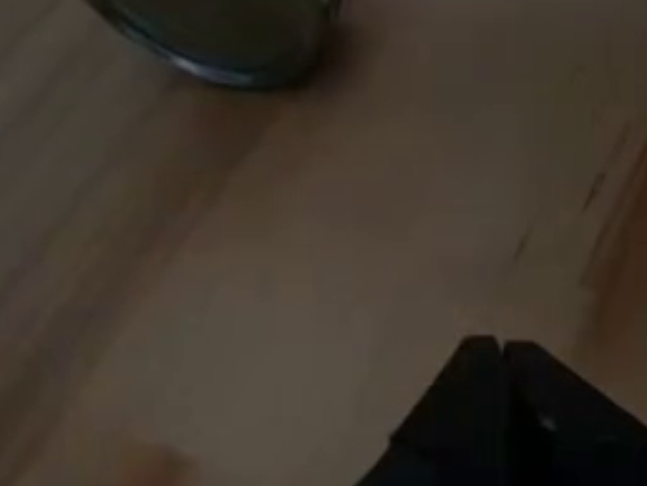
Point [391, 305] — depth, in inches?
approx. 7.5 inches

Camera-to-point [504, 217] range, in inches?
approx. 7.5 inches

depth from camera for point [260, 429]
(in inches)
approx. 7.3 inches

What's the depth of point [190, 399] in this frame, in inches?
approx. 7.8 inches

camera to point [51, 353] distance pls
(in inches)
approx. 8.9 inches

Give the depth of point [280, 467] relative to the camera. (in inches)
approx. 7.0 inches

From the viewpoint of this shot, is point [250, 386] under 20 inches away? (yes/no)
yes

